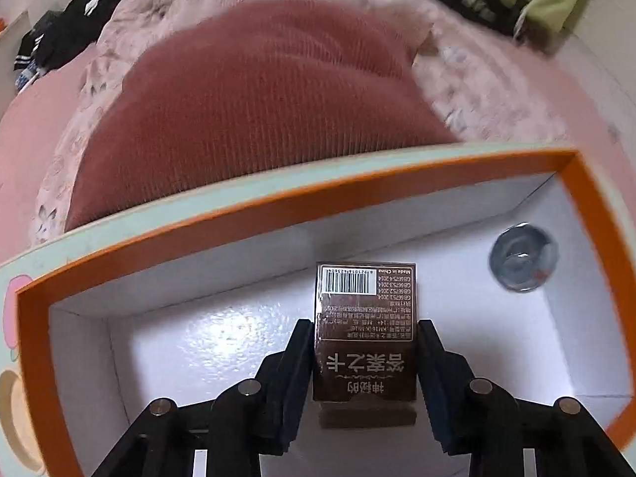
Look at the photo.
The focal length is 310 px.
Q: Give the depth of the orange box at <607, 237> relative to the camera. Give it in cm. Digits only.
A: 10.4
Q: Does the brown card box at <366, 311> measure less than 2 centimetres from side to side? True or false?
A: false
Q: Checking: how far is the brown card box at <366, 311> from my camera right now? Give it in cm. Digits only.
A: 11.2
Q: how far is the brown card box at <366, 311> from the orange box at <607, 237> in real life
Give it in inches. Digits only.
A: 4.4
